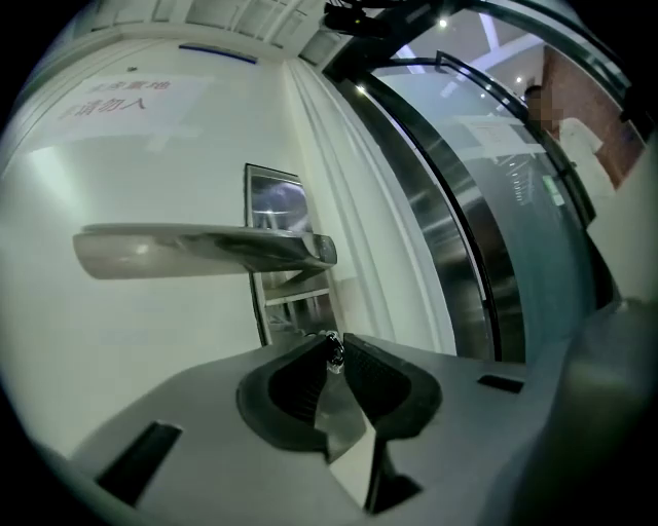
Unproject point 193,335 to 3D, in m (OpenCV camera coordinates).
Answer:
(-0.096, 0.052, 0.082)

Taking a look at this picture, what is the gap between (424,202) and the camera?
36.4 centimetres

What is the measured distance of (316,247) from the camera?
91 millimetres

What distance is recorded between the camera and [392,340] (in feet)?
0.480

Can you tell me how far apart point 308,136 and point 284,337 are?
0.275 metres

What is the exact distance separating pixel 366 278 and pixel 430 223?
0.318m

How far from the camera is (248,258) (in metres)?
0.067

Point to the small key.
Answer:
[334,348]

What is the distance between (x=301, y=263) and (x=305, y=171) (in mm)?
174

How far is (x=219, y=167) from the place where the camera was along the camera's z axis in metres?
0.127

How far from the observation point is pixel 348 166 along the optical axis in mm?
202

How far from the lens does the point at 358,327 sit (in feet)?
0.485

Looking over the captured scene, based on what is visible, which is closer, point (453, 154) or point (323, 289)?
point (323, 289)

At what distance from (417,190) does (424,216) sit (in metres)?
0.079

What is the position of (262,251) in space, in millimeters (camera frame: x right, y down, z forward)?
(-31, -5, 68)

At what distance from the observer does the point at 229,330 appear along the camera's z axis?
0.098 meters

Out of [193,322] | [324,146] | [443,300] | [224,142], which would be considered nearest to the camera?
[193,322]

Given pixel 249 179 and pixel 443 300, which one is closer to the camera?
pixel 249 179
